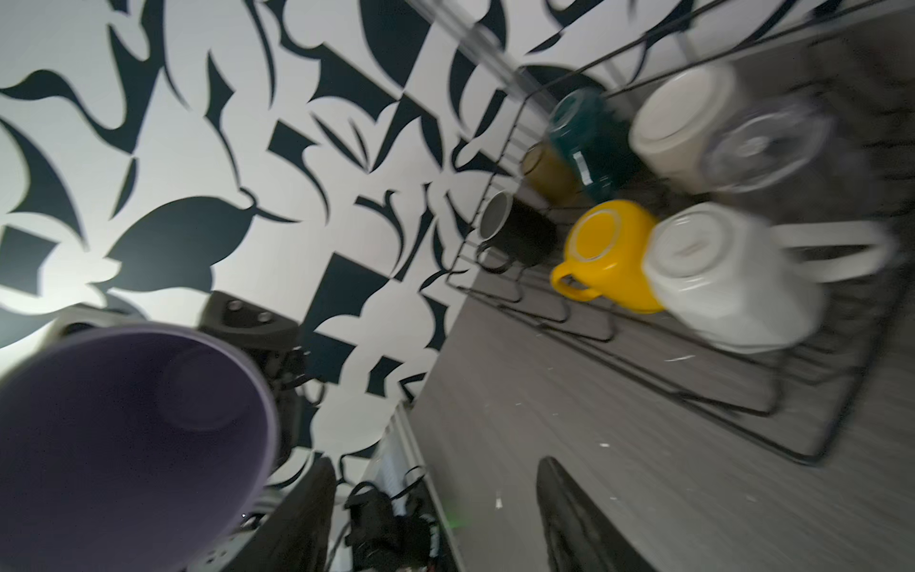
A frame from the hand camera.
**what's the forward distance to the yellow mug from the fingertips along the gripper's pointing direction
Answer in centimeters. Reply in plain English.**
About 20 cm.

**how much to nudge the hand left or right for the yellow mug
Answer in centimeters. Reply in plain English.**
Something like 14 cm to the right.

